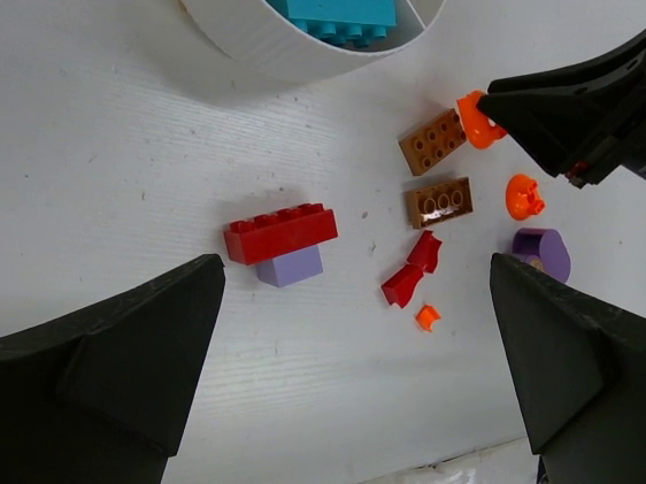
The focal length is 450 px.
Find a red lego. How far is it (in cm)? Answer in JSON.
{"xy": [264, 237], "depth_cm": 26.6}
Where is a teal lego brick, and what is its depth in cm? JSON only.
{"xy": [338, 13], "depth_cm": 22.1}
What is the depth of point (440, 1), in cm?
25.7
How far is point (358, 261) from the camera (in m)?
0.342
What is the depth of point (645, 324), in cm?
8.5
